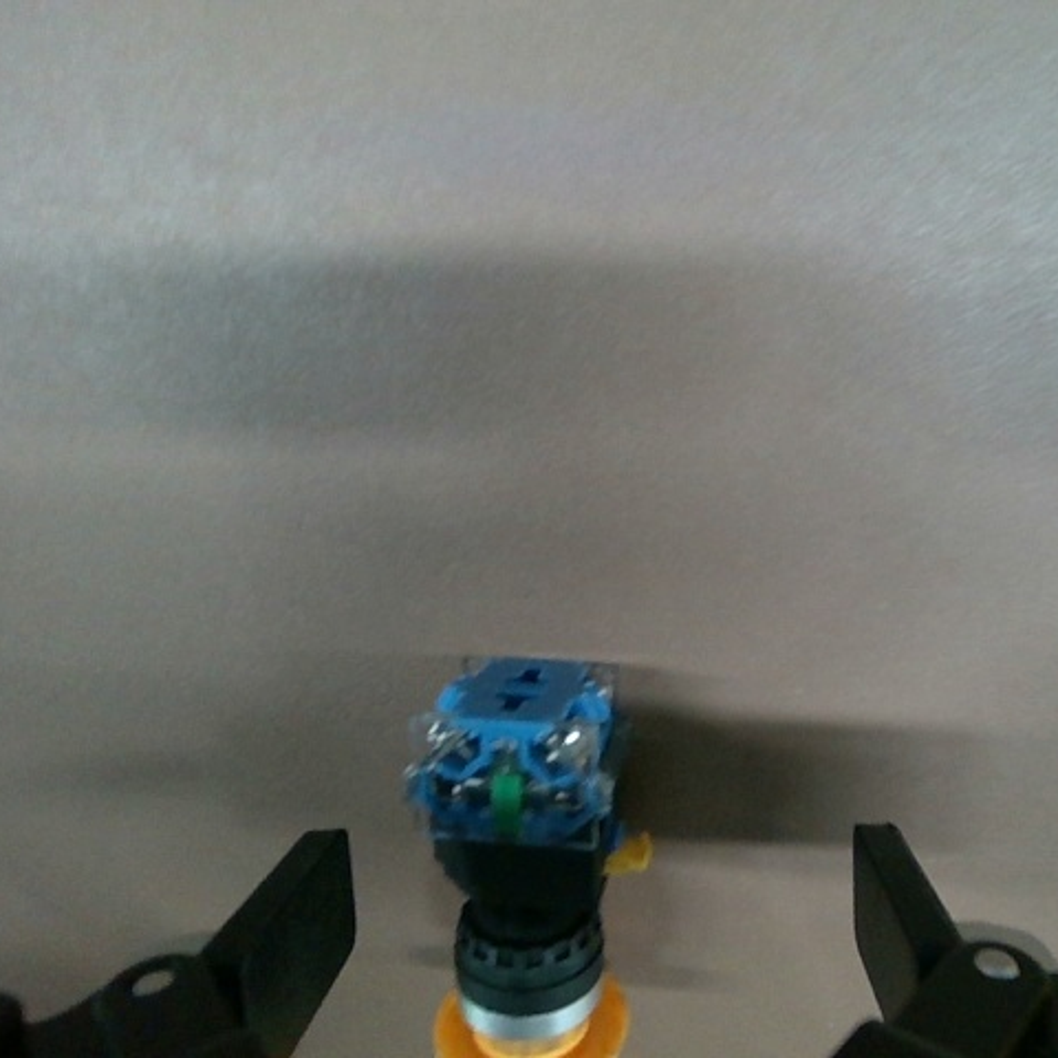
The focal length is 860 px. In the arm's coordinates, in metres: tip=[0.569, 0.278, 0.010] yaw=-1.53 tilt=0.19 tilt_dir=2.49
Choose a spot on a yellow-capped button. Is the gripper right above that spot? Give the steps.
Yellow-capped button: at (514, 772)
Spot straight below the gripper: (603, 842)
Gap right in the image ≈ -0.012 m
Gap up in the image ≈ 0.024 m
Image right, in the arm's axes = (cos(yaw), sin(yaw)) = (cos(-1.53), sin(-1.53)) = (0.041, -0.999)
Image up, in the arm's axes = (-sin(yaw), cos(yaw)) = (0.999, 0.041)
Move = gap right × image right + gap up × image up = -0.012 × (0.041, -0.999) + 0.024 × (0.999, 0.041) = (0.023, 0.013) m
New position = tip + move = (0.569, 0.278) + (0.023, 0.013) = (0.592, 0.291) m
Length of the move = √(0.023² + 0.013²) = 0.026 m
Lined up (within 0.02 m)? 0.026 ≥ 0.02, so no
